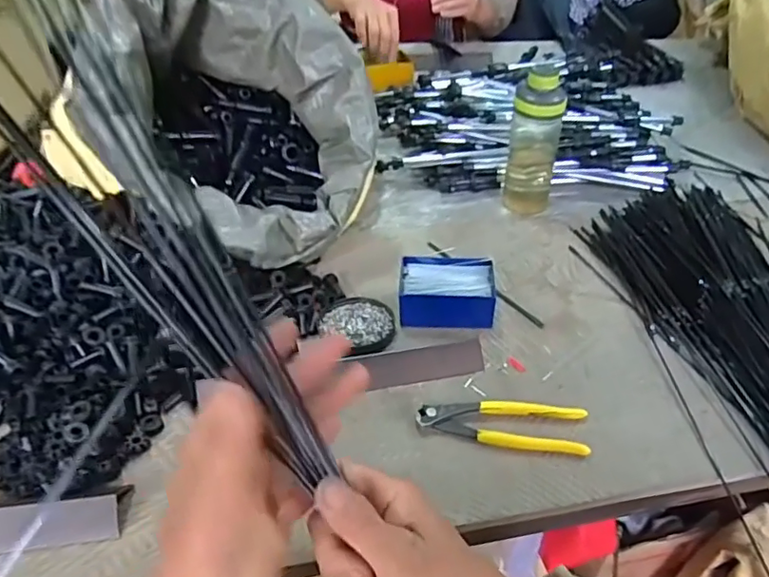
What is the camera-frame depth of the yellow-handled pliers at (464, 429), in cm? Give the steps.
Edge pixels: (418, 428), (587, 445)
Actual size across the line of sight ~ 16.3 cm
Size in pixels = sqrt((587 - 418)**2 + (445 - 428)**2) = 170 px
Focal length ~ 570 px
Distance = focal length * actual size / size in pixels = 570 * 16.3 / 170 = 54.7 cm
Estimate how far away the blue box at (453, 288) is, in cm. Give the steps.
Edge pixels: (398, 292), (496, 292)
Actual size across the line of sight ~ 11.4 cm
Size in pixels = 496 - 398 = 98 px
Distance = focal length * actual size / size in pixels = 570 * 11.4 / 98 = 66.3 cm
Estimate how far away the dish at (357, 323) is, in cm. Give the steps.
Edge pixels: (319, 328), (396, 328)
Actual size across the line of sight ~ 8.7 cm
Size in pixels = 396 - 319 = 77 px
Distance = focal length * actual size / size in pixels = 570 * 8.7 / 77 = 64.4 cm
